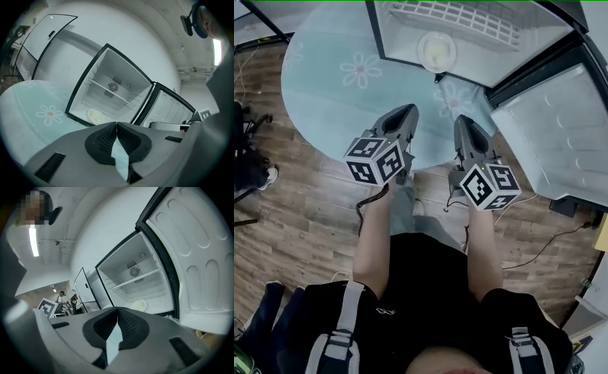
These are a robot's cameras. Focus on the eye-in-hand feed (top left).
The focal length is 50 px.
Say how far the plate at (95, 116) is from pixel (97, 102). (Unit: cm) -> 16.5 centimetres
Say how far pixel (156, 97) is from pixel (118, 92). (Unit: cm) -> 31.4 centimetres
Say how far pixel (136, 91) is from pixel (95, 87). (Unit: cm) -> 35.5 centimetres
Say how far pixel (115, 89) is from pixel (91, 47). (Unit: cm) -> 84.6 centimetres
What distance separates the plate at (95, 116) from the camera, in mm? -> 326 millimetres
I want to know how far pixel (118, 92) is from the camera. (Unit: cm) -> 51.0 centimetres
